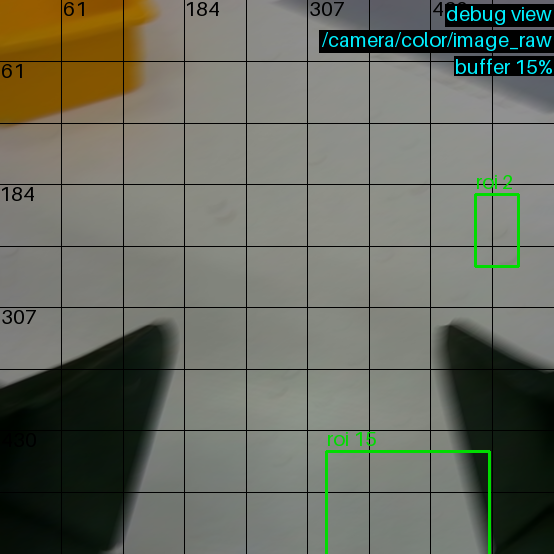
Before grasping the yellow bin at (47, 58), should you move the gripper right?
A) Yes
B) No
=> B
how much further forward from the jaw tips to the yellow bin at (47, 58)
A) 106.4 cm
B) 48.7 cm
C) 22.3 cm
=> C
